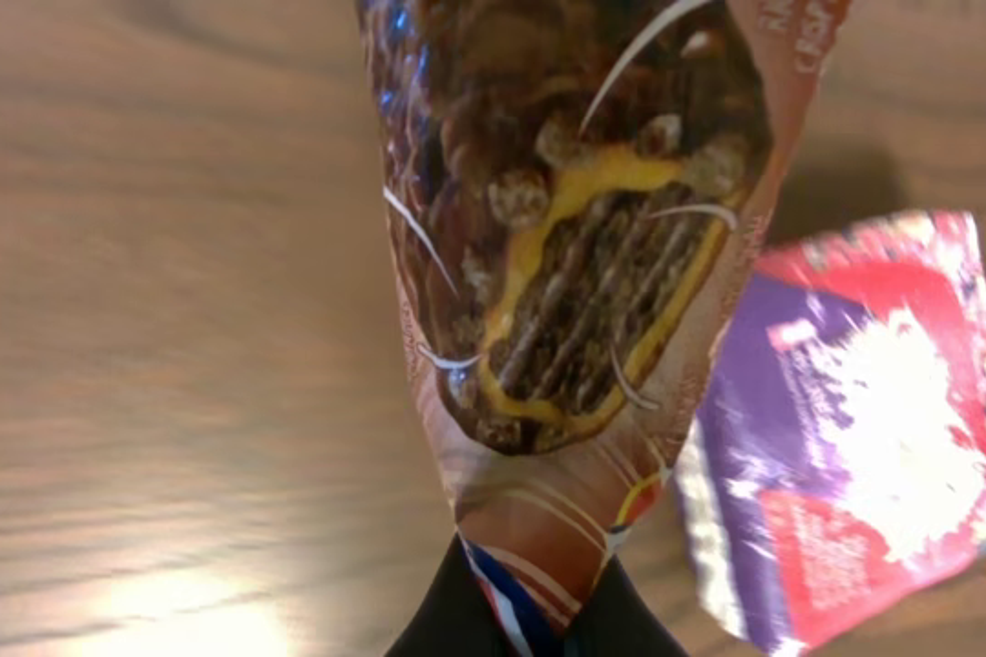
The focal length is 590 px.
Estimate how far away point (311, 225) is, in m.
0.210
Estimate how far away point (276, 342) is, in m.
0.208
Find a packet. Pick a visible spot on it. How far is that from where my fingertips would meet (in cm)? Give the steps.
Where the fingertips would meet: at (513, 543), depth: about 9.5 cm
Packet: at (855, 480), depth: about 19.1 cm
Forward = object depth - fingertip depth = 19.1 - 9.5 = 9.6 cm
Right of the fingertips: about 11.1 cm
Down from the fingertips: about 1.5 cm
Straight-line distance = sqrt(forward^2 + right^2 + down^2) = sqrt(9.6^2 + 11.1^2 + 1.5^2) = 14.8 cm
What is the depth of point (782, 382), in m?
0.190
